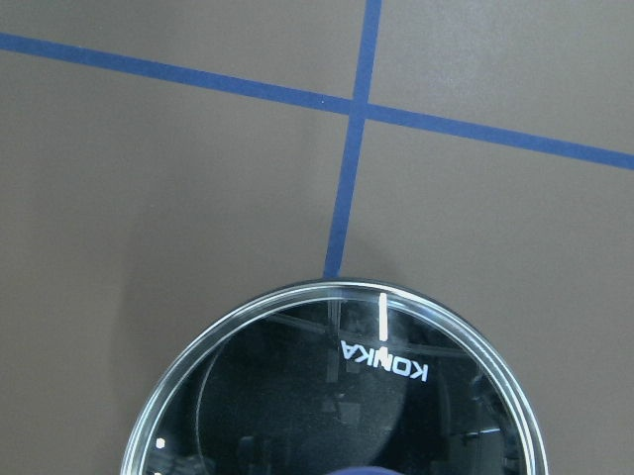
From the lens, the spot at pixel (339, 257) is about 28 cm away.
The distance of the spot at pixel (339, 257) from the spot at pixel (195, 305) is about 9 cm.
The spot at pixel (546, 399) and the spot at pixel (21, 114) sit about 36 cm from each other.
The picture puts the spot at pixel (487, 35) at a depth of 30 cm.
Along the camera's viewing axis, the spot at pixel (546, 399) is 29 cm out.
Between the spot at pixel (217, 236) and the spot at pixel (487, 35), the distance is 22 cm.
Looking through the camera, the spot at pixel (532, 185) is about 29 cm away.
